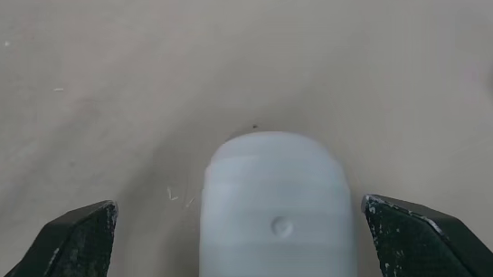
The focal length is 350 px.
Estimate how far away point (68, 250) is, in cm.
6.9
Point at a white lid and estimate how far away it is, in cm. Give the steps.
Location: (277, 247)
Opposite edges: (199, 246), (355, 246)
Span in the image = 355 - 199 = 156 px
Actual span ≈ 4.0 cm
Distance = focal length × actual span / span in the image = 350 × 4.0 / 156 = 9.0 cm
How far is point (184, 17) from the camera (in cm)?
13.1
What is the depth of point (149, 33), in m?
0.13
